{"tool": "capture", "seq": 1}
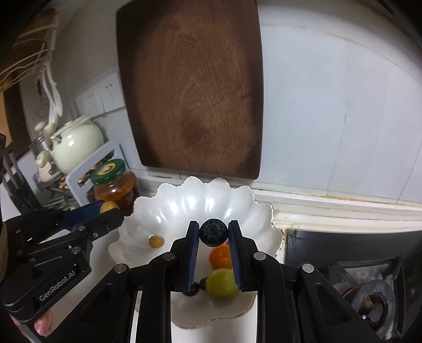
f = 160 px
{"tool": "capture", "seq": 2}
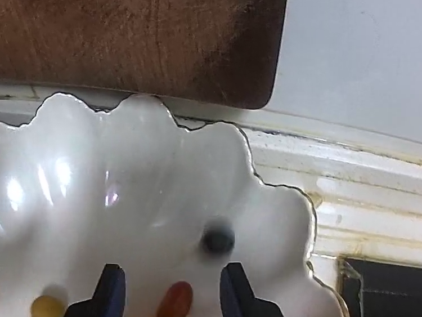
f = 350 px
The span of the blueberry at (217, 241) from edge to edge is two centimetres.
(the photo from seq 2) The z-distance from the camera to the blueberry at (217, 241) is twenty-two centimetres.
